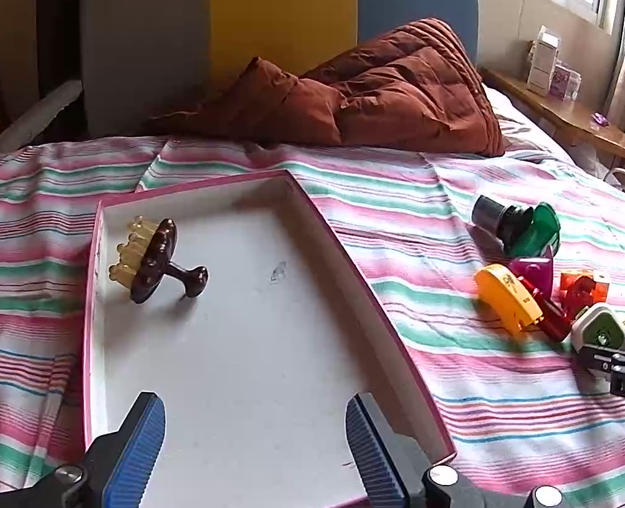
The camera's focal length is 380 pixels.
viewer distance to point column 520, row 139:
64 cm.
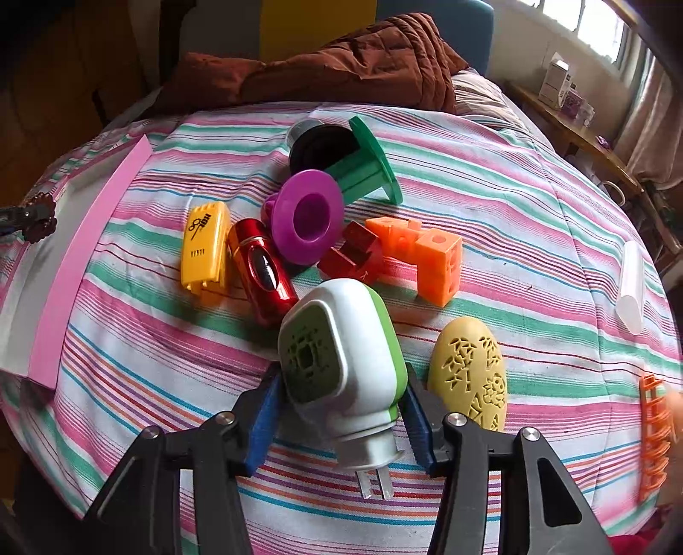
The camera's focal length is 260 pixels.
viewer distance to point column 401, row 465:
11 cm.
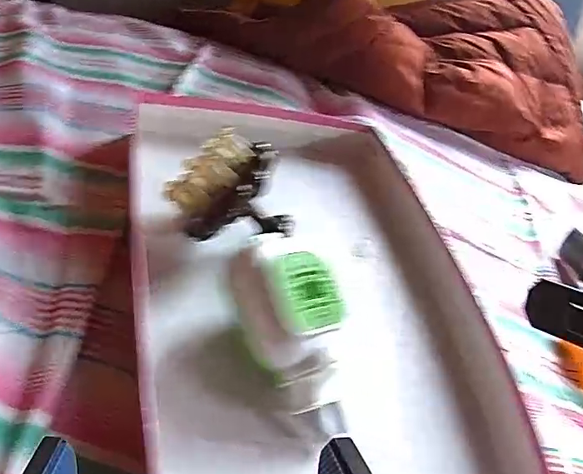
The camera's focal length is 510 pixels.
viewer distance to point column 304, row 62:
49 cm.
